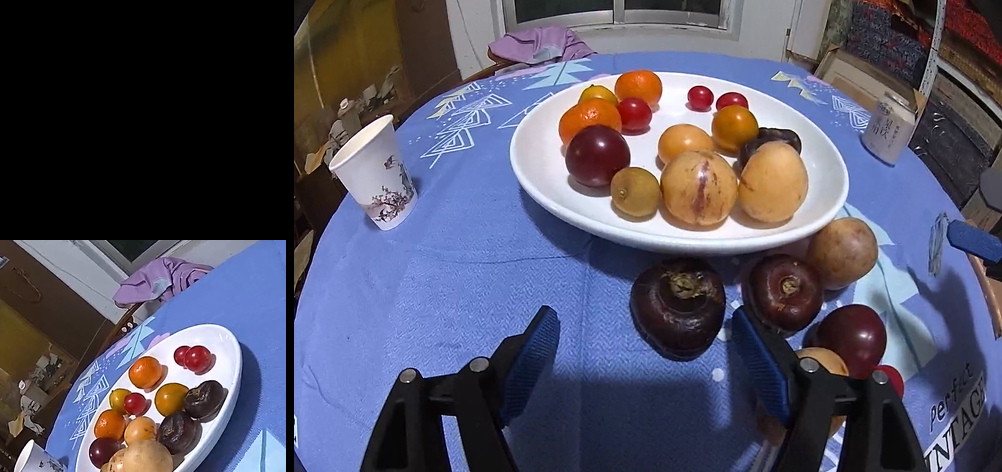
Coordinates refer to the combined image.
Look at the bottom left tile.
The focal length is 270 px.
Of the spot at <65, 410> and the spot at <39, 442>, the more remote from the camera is the spot at <39, 442>.
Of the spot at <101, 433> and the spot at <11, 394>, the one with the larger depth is the spot at <11, 394>.
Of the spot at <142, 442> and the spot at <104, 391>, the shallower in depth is the spot at <142, 442>.
